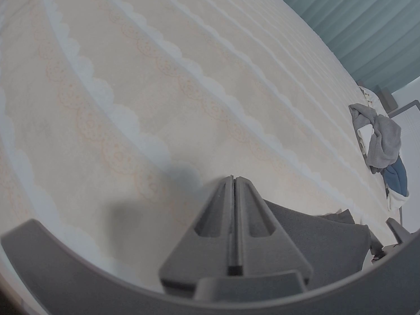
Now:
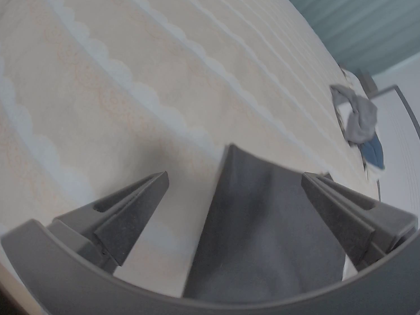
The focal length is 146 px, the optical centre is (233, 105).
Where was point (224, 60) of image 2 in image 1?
[225, 81]
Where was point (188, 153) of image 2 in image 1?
[168, 193]
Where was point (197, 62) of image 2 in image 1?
[191, 83]
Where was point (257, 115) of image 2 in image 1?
[263, 146]
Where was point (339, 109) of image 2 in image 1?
[360, 132]
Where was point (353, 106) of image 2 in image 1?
[375, 127]
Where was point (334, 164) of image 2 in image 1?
[355, 197]
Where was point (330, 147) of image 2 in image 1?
[350, 176]
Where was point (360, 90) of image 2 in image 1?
[381, 109]
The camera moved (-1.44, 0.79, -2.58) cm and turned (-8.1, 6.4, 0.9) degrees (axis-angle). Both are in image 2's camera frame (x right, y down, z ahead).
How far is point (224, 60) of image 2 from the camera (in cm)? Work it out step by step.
Match in image 1: (225, 81)
Lens distortion: small
Corrected for the turn = (225, 81) rotated by (8.1, -6.4, -0.9) degrees = (207, 59)
Shift in x = 207 - 224 = -17 px
Pixels from centre = 207 - 233 = -26 px
Depth = (focal length · move right - pixels from centre · move ahead) / shift = (146 · (-1.44) - (-26) · (-2.58)) / (-17) = (-210.24 - 67.08) / (-17) = -277.32 / (-17) = 16.3 cm
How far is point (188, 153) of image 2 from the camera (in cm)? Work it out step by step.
Match in image 1: (168, 193)
Lens distortion: too large to triangulate
Depth by eye ≈ 10.6 cm
